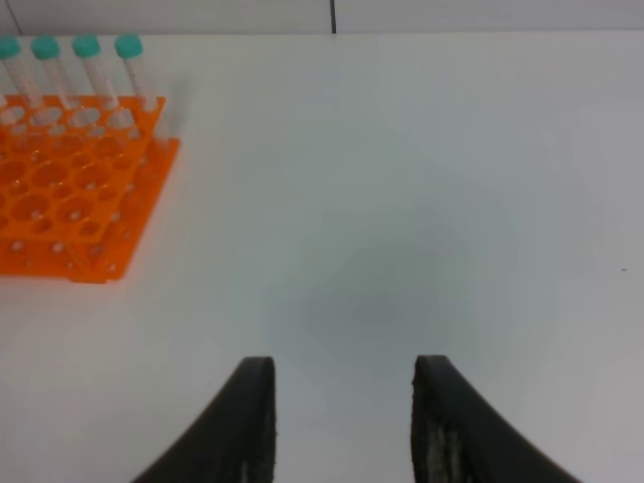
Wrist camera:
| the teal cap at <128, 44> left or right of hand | left |
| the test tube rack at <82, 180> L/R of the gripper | left |
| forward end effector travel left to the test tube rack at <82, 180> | 35.2 centimeters |
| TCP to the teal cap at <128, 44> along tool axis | 39.6 centimeters |
